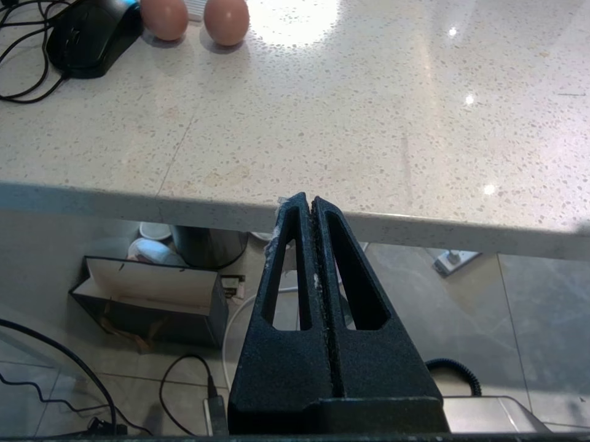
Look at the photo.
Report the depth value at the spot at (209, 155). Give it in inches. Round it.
12in
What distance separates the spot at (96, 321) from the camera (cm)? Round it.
97cm
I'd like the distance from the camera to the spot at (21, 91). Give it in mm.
346mm
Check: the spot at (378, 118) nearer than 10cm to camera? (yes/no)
no
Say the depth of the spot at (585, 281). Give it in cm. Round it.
124cm
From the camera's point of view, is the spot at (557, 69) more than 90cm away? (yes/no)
no
